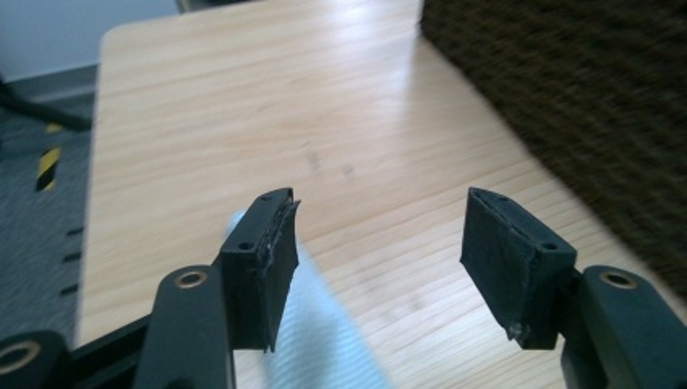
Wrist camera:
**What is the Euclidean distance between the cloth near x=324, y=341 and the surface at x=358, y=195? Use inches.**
Approx. 3.7 inches

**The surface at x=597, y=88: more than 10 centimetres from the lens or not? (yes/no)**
Yes

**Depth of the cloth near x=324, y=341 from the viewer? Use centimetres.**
Approx. 16.9 centimetres

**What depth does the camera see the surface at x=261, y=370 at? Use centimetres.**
Approx. 16.5 centimetres

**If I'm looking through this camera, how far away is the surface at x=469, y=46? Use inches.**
Approx. 11.5 inches

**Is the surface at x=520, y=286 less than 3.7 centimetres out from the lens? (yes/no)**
No

